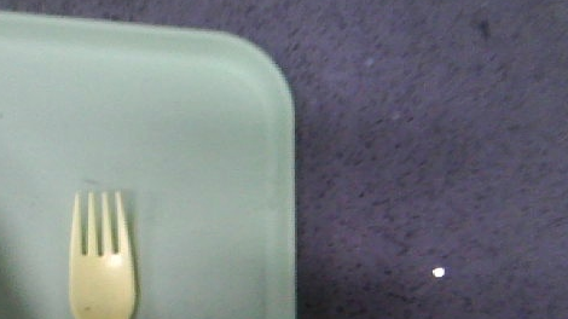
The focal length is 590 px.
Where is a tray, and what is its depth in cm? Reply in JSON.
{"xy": [9, 111], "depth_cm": 24.3}
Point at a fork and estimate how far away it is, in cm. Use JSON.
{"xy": [103, 291], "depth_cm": 23.6}
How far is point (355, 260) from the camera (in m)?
0.26
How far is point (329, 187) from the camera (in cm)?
26.5
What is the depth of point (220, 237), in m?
0.25
